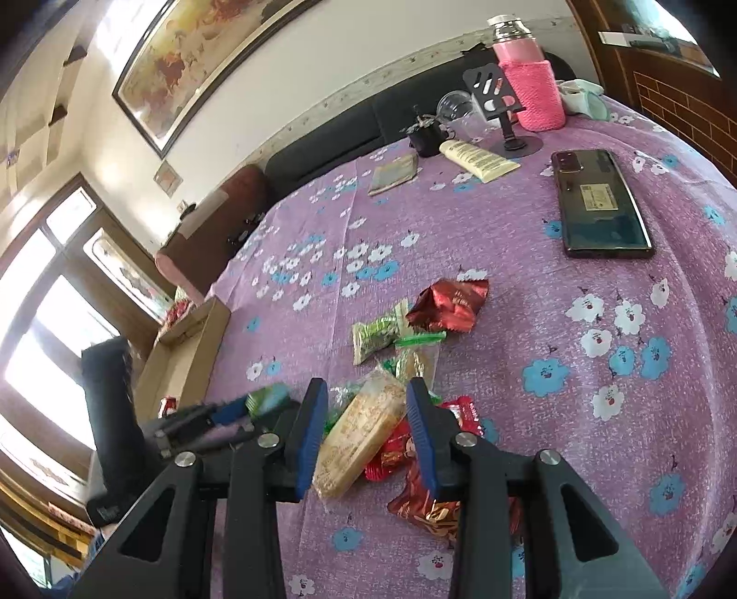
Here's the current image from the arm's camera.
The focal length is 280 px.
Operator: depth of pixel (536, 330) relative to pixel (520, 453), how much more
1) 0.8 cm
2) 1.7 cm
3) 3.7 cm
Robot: 3
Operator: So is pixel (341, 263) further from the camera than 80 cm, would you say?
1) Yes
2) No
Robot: 2
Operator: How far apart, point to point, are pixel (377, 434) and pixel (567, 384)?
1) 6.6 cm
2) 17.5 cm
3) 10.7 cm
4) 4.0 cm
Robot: 3
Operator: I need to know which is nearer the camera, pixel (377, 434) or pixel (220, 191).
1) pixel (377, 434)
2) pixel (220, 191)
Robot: 1
